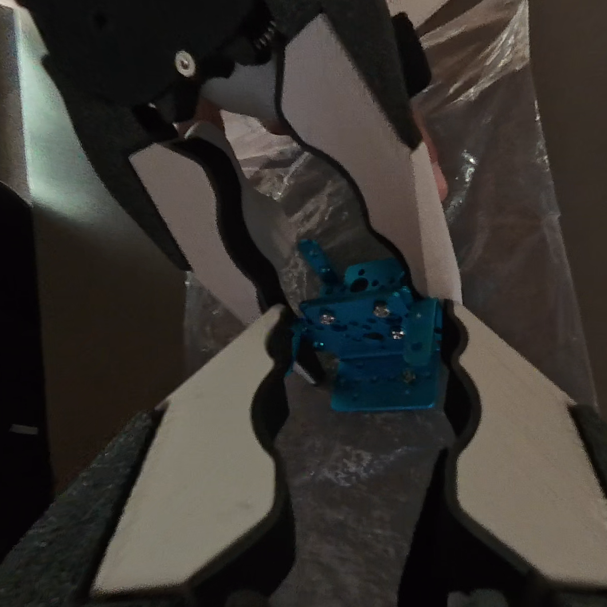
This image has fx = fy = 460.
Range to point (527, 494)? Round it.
7cm

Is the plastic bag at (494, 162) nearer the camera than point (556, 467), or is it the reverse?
point (556, 467)

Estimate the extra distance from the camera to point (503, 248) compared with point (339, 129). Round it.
3cm

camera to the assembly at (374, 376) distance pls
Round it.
17cm

